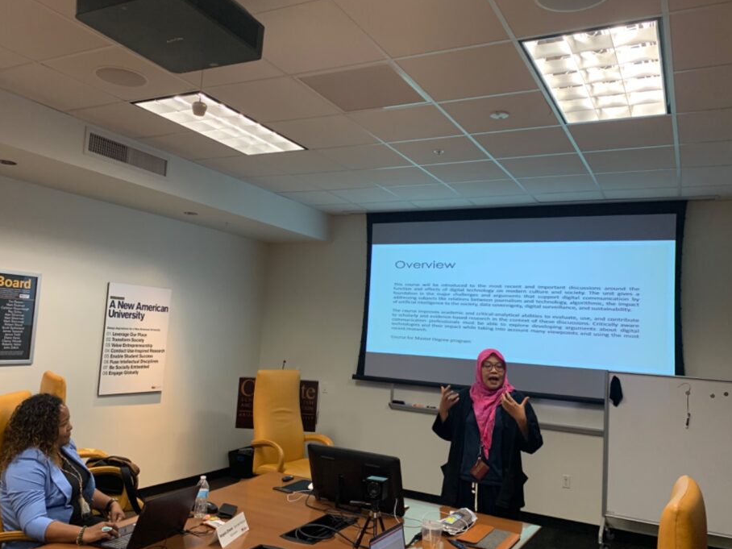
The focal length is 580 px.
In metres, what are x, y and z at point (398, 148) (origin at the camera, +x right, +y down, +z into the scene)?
(0.22, -0.87, 4.04)

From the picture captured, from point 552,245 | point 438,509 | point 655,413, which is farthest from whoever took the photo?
point 552,245

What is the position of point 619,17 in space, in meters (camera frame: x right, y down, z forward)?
(1.00, -1.02, 2.33)

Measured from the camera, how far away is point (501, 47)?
2.59 metres

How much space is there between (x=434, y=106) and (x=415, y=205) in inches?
98.1

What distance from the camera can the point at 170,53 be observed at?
2026mm

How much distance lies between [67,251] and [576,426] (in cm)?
443

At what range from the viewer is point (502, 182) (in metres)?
4.73

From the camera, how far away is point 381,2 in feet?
7.53

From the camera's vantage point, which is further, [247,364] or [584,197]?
[247,364]

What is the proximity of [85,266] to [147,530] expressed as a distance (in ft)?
10.2

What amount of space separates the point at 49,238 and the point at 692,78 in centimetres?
430

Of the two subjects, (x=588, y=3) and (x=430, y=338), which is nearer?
(x=588, y=3)

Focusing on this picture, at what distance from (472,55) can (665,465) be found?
136 inches

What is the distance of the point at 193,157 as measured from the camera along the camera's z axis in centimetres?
451

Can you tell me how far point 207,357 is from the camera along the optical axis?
19.4 feet

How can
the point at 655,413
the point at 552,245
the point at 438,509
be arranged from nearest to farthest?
the point at 438,509 → the point at 655,413 → the point at 552,245

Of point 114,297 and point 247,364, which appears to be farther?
point 247,364

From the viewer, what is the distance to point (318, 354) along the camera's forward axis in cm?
636

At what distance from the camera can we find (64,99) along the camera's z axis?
135 inches

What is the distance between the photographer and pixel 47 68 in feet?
9.91

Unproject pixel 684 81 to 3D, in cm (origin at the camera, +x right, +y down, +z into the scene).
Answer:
(151, -92, 280)

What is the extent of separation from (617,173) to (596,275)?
1.10m
